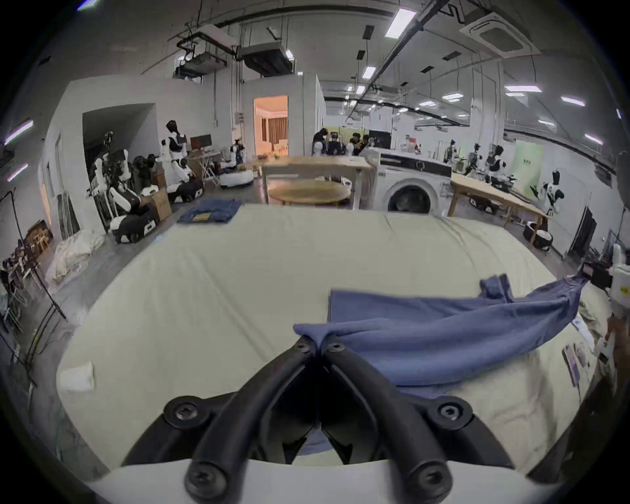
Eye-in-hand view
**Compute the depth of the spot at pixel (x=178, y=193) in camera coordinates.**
Approx. 260.7 cm.

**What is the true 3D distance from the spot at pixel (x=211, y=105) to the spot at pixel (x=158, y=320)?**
Approx. 639.8 cm.

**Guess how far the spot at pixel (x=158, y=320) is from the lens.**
Approx. 30.9 cm.

